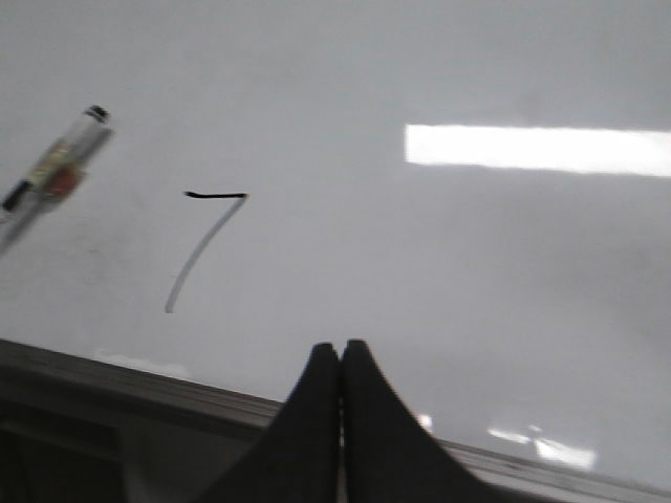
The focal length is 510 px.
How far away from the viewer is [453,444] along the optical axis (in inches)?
11.86

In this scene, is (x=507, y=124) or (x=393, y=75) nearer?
(x=507, y=124)

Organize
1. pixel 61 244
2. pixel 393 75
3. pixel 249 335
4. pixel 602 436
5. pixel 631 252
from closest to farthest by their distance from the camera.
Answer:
1. pixel 602 436
2. pixel 631 252
3. pixel 249 335
4. pixel 393 75
5. pixel 61 244

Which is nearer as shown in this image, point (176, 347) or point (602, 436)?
point (602, 436)

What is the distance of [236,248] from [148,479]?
0.23m

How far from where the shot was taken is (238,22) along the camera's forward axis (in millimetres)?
448

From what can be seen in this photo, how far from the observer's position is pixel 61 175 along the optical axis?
1.408 feet

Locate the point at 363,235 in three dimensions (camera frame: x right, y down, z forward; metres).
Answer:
(0.016, -0.004, 0.356)

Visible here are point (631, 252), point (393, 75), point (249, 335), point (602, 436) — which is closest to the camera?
point (602, 436)

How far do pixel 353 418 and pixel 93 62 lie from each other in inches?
19.46

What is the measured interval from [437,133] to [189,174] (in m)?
0.20

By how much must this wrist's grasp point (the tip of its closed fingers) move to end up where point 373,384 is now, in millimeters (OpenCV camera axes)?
(5, -6, -26)

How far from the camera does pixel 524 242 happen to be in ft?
1.07

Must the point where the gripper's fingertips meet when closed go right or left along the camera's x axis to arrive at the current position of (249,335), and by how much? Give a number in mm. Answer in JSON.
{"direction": "left", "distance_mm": 63}

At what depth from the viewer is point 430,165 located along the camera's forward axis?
0.36 metres

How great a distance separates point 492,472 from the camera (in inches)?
11.42

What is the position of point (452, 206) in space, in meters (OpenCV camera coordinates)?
(0.076, -0.023, 0.347)

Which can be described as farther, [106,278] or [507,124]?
[106,278]

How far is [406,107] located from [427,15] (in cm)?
8.1

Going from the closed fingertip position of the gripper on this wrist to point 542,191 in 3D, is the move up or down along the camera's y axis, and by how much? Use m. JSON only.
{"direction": "up", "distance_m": 0.064}

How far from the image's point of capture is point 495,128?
35.7 cm

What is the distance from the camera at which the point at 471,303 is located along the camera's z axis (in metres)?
0.32

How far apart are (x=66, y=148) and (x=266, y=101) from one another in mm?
168

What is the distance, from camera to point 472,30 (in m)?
0.39

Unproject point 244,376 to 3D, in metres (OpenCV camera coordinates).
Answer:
(-0.064, 0.091, 0.346)

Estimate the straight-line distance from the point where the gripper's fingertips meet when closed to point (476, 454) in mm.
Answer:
215

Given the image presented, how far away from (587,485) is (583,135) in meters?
0.21
